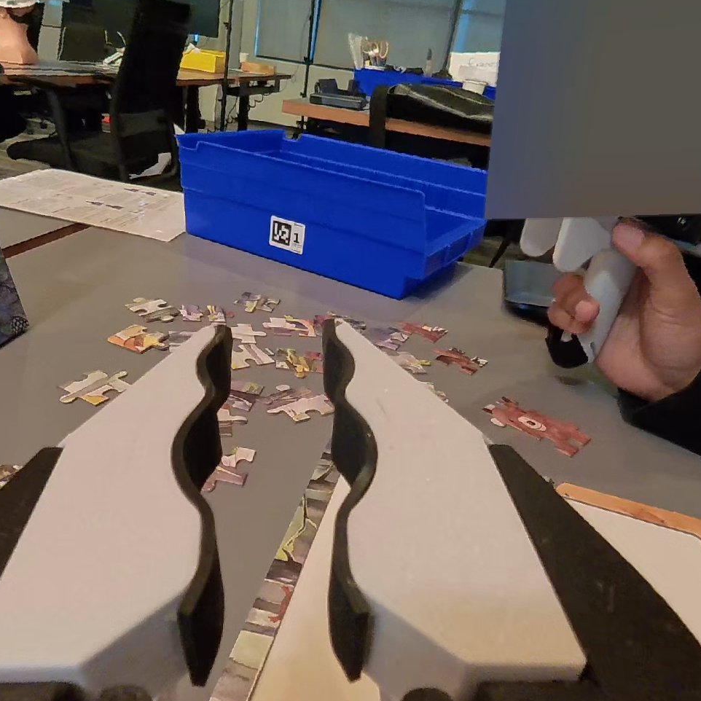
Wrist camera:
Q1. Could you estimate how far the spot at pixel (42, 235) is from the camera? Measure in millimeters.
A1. It's about 575 mm away.

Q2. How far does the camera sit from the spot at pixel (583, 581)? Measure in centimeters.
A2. About 7.6 cm from the camera.

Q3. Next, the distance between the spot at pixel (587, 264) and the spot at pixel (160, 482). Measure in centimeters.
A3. approx 38.4 cm

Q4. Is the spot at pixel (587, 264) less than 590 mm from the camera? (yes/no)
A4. yes

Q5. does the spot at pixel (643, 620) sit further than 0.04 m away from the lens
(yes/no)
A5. yes

